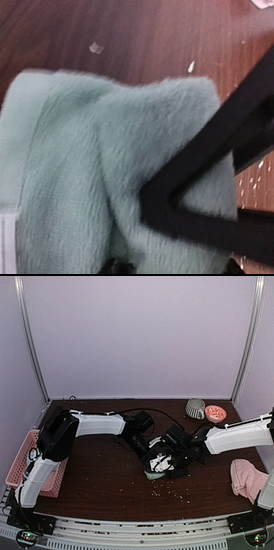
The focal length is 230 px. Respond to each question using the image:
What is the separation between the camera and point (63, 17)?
106 millimetres

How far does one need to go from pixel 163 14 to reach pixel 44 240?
149 millimetres

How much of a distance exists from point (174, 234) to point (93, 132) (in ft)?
0.170

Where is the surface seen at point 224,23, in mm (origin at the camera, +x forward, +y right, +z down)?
(188, 78, -106)

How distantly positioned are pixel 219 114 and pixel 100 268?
0.075 meters

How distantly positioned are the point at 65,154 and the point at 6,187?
28 millimetres

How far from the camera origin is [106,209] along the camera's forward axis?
0.092 m

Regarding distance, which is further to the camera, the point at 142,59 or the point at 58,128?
the point at 142,59

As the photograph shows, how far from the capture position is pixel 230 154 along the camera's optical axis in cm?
7.9

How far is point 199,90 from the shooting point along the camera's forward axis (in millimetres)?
96

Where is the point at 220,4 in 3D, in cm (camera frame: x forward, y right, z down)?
(19.1, 7.6, -13.0)

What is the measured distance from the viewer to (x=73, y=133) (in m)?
0.095

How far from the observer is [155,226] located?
0.081 metres

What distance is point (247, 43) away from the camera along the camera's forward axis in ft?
0.672

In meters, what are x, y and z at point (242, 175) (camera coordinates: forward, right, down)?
(0.162, 0.079, 0.029)

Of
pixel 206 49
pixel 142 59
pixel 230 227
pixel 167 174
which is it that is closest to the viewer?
pixel 230 227

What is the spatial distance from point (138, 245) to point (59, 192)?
0.037 meters

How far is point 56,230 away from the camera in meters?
0.085

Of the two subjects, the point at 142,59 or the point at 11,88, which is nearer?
the point at 11,88

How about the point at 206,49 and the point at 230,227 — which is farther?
the point at 206,49

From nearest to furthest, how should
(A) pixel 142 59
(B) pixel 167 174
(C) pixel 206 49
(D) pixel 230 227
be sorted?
(D) pixel 230 227 → (B) pixel 167 174 → (A) pixel 142 59 → (C) pixel 206 49

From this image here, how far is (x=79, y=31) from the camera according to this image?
0.110m
